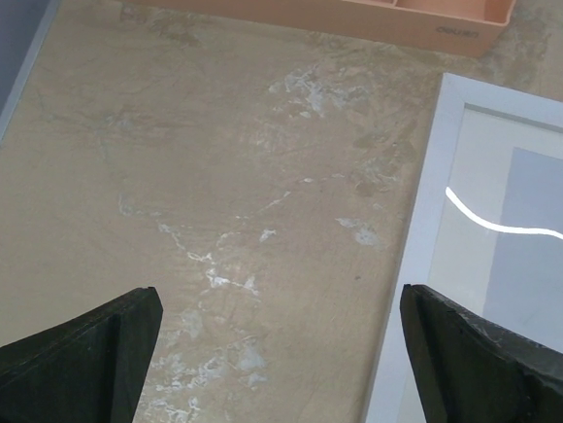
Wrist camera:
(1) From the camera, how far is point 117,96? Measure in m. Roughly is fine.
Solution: 0.33 metres.
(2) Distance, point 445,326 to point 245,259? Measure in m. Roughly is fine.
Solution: 0.21 metres.
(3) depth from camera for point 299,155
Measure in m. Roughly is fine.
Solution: 0.32 metres.
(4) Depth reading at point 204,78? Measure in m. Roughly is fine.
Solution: 0.34 metres.
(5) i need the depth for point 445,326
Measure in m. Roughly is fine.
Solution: 0.11 metres.
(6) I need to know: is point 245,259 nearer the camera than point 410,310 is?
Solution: No.
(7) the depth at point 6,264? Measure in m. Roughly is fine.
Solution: 0.31 metres.
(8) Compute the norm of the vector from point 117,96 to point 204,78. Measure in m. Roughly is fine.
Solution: 0.07 metres.
